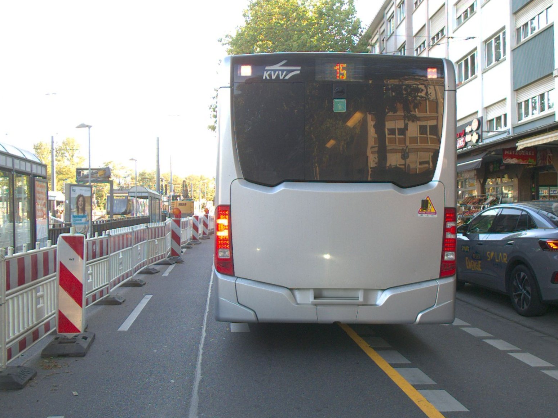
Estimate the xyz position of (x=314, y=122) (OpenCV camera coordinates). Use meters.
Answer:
(0.36, -0.82, 5.79)

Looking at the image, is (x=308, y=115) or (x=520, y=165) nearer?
(x=308, y=115)

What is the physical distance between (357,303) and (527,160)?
16308 mm

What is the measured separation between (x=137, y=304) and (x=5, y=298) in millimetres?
4174

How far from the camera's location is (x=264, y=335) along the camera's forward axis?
5742mm

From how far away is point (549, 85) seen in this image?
782 inches

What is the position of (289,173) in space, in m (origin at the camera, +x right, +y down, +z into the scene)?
(0.11, -0.34, 5.77)

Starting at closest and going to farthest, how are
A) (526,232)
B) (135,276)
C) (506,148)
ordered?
(526,232) < (135,276) < (506,148)

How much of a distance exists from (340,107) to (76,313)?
11.5 feet

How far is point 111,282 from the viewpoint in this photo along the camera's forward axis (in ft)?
30.5

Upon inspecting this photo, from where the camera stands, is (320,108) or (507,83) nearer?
(320,108)

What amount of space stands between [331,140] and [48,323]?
3536 millimetres

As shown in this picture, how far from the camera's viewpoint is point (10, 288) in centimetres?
524

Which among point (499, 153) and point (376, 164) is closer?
point (376, 164)

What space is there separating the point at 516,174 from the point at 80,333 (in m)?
19.9

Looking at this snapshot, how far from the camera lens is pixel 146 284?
11603 millimetres

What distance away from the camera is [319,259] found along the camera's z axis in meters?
5.79

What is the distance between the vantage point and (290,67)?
5.77 metres

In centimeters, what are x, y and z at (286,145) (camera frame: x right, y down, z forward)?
(7, -60, 575)

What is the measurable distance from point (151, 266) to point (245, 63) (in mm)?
8805

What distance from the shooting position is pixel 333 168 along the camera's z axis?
5762mm

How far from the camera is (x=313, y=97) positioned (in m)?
5.74

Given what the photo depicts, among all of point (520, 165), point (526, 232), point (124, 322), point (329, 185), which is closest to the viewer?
point (329, 185)
